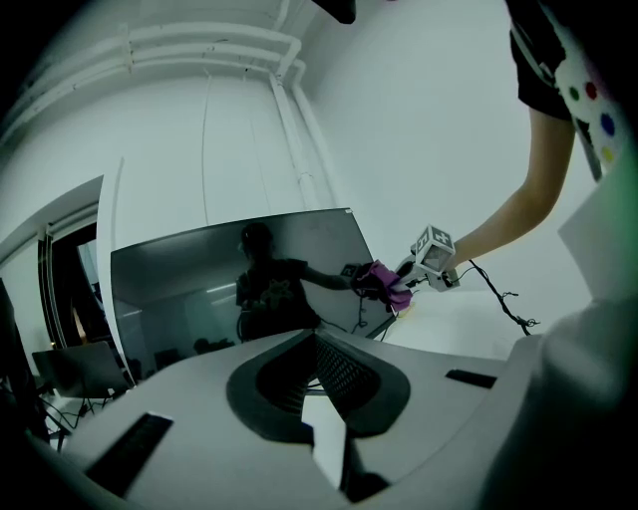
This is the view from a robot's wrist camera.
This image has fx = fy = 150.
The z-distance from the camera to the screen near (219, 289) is 245 mm.
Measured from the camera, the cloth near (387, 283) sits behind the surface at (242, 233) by 101 mm.
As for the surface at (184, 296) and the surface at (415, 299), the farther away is the surface at (415, 299).
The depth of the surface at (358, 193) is 893 mm.
